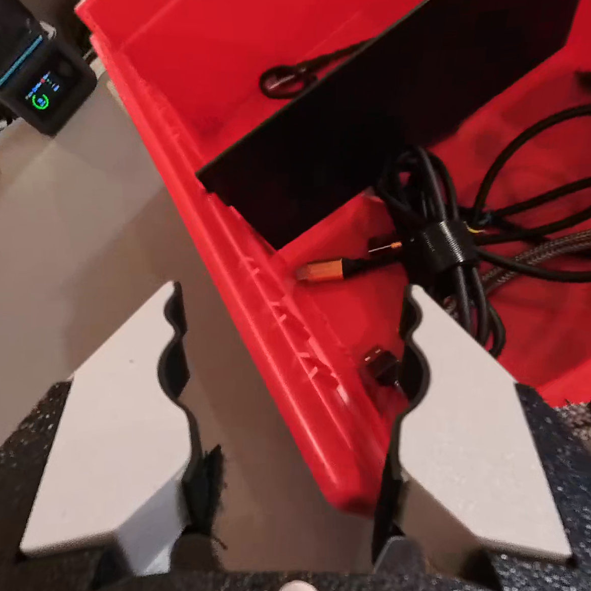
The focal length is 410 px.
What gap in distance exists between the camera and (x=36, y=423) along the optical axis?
0.077 m

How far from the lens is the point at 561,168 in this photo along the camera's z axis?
0.206 metres

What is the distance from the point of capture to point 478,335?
0.155 meters

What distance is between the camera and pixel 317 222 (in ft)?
0.707

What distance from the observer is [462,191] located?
0.218 metres

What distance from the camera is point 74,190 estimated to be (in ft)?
1.159

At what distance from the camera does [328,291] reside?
22.3cm

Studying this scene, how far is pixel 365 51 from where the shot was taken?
6.03 inches
